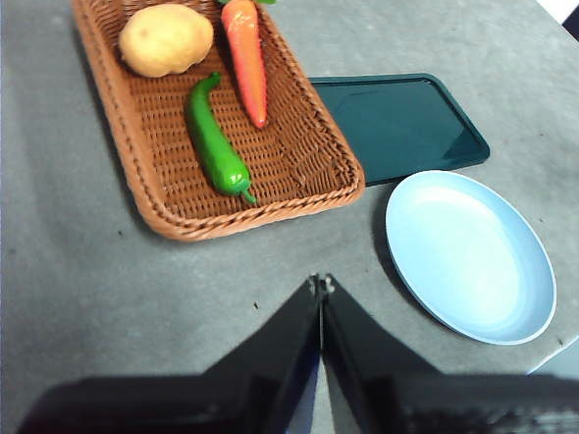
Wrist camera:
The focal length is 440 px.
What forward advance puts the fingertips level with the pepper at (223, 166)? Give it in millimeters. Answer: 247 millimeters
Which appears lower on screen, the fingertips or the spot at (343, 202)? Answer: the fingertips
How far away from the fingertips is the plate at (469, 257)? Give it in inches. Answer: 15 inches
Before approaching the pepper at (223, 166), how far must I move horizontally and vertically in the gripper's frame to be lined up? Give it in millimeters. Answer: left: 83 millimeters, down: 34 millimeters
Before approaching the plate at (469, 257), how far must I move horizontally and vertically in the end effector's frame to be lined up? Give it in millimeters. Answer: right: 158 millimeters, down: 154 millimeters
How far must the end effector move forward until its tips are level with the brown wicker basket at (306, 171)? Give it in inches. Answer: 12 inches
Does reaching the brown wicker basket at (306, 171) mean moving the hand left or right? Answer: left
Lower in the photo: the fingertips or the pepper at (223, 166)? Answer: the fingertips
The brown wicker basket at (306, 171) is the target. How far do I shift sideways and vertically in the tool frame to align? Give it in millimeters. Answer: left: 14 millimeters, down: 56 millimeters
